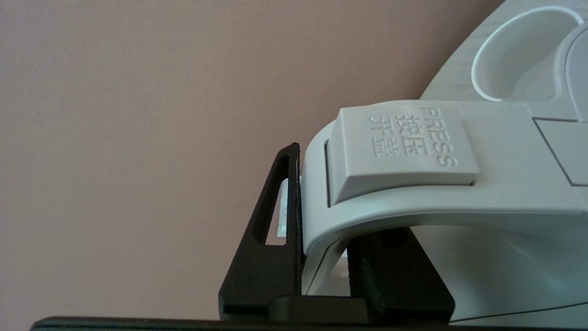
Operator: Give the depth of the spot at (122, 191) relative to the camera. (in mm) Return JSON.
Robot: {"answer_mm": 351}
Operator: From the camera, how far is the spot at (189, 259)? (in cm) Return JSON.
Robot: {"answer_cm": 42.3}
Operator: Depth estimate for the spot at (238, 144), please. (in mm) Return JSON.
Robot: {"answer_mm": 381}
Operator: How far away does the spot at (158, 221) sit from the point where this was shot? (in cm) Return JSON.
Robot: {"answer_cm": 38.3}
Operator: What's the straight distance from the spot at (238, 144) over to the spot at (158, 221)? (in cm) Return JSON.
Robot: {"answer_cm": 14.4}
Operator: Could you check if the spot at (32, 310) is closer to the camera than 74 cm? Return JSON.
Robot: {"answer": true}
